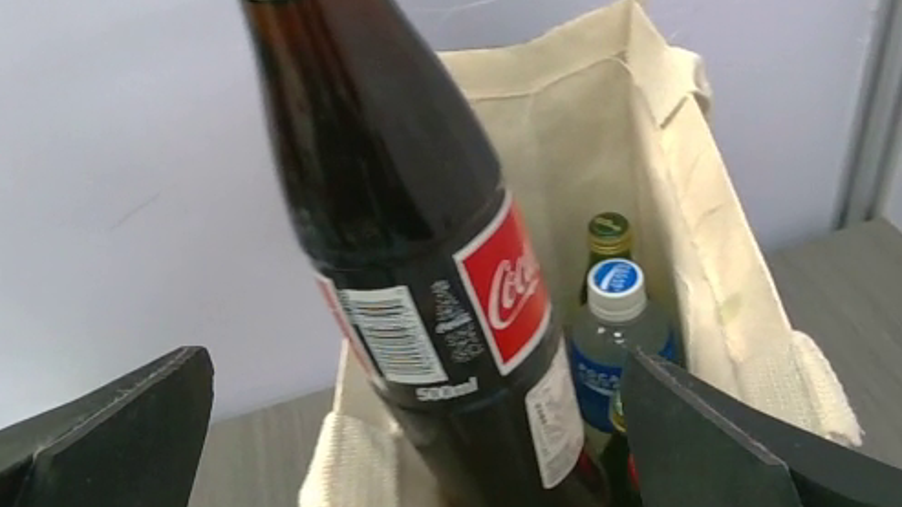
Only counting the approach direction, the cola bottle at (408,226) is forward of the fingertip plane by 43 mm.
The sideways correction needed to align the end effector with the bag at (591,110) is 102 mm right.
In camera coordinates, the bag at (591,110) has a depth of 433 mm.
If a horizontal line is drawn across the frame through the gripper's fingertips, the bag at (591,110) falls above it.
